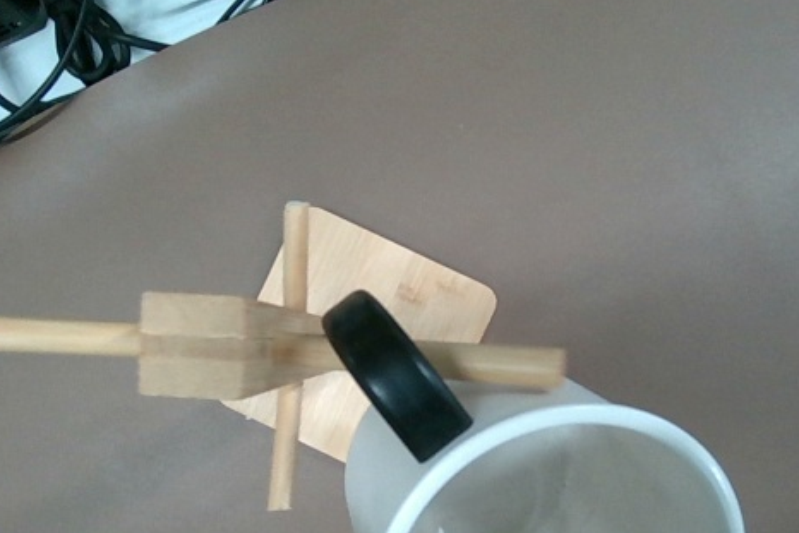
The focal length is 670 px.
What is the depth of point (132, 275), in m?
0.50
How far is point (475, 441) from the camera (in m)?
0.15
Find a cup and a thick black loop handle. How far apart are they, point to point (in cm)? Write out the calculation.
Cup: at (573, 527), depth ≈ 22.6 cm
Thick black loop handle: at (390, 369), depth ≈ 15.3 cm
Gap across the image ≈ 8.0 cm
Depth gap = 22.6 - 15.3 = 7.3 cm
Distance = √(gap across the image² + depth gap²) = √(8.0² + 7.3²) = 10.8 cm
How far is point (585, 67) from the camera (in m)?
0.49
